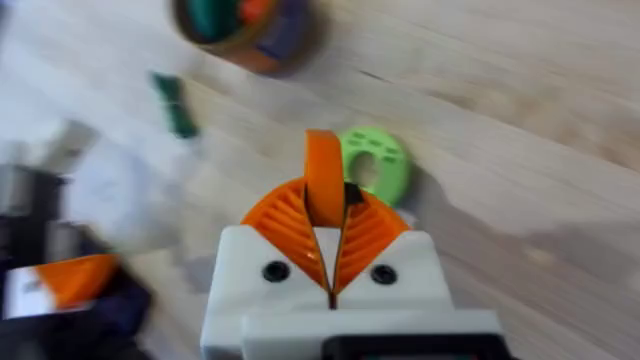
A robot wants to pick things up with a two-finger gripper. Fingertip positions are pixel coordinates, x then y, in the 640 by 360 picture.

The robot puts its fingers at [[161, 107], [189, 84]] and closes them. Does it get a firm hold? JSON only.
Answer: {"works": true}

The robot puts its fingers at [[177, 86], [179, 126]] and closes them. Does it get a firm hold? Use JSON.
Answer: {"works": false, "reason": "too_narrow"}

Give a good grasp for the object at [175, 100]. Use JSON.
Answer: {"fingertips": [[163, 109], [194, 103]]}

